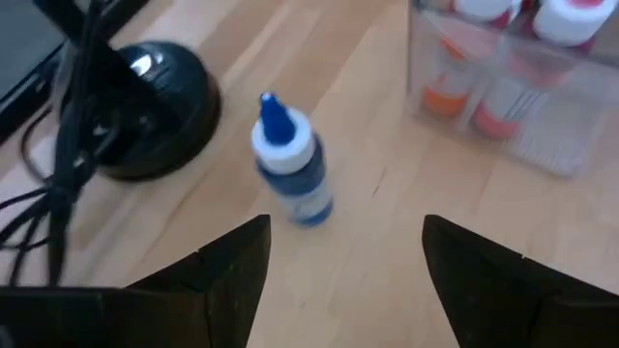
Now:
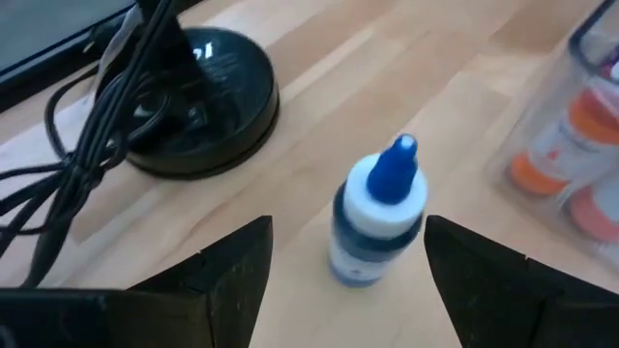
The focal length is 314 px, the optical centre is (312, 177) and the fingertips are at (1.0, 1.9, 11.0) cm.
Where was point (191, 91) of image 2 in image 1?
[138, 102]
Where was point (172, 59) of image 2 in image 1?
[114, 78]
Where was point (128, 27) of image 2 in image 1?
[66, 63]
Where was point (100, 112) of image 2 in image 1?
[63, 139]
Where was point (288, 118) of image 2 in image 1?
[231, 103]
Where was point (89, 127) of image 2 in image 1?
[59, 152]
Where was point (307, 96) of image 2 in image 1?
[243, 80]
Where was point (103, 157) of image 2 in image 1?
[77, 174]
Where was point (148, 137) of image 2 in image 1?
[111, 150]
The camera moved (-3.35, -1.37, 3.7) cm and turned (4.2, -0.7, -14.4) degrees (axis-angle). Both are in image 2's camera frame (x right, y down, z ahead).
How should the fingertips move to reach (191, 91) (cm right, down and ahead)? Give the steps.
Same point in image 1: (138, 102)
Lens distortion: small
Without the rotation = (138, 102) rotated by (-4.2, 0.7, 14.4) degrees = (167, 87)
Disparity in x = 167 - 191 = -24 px
Pixels from centre = 167 - 312 = -145 px
Depth = (focal length × move right - pixels from centre × move ahead) / disparity = (314 × (-3.35) - (-145) × 3.7) / (-24) = (-1051.9 - (-536.5)) / (-24) = -515.4 / (-24) = 21.5 cm
Right of the camera = (x - centre x) × depth / focal length = (191 - 312) × 21.5 / 314 = -8.3 cm
Down from the camera = (y - centre y) × depth / focal length = (91 - 177) × 21.5 / 314 = -5.9 cm
Offset = (right, down, depth) - fingertips = (-8.3, -5.9, 21.5) - (1.0, 1.9, 11.0) = (-9.3, -7.8, 10.5) cm
Between the fingers? no
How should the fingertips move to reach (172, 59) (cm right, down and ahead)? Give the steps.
Same point in image 1: (114, 78)
Lens distortion: small
Without the rotation = (114, 78) rotated by (-4.2, 0.7, 14.4) degrees = (151, 59)
Disparity in x = 151 - 172 = -21 px
Pixels from centre = 151 - 312 = -161 px
Depth = (focal length × move right - pixels from centre × move ahead) / disparity = (314 × (-3.35) - (-161) × 3.7) / (-21) = (-1051.9 - (-595.7)) / (-21) = -456.2 / (-21) = 21.7 cm
Right of the camera = (x - centre x) × depth / focal length = (172 - 312) × 21.7 / 314 = -9.7 cm
Down from the camera = (y - centre y) × depth / focal length = (59 - 177) × 21.7 / 314 = -8.2 cm
Offset = (right, down, depth) - fingertips = (-9.7, -8.2, 21.7) - (1.0, 1.9, 11.0) = (-10.7, -10.1, 10.7) cm
Between the fingers? no
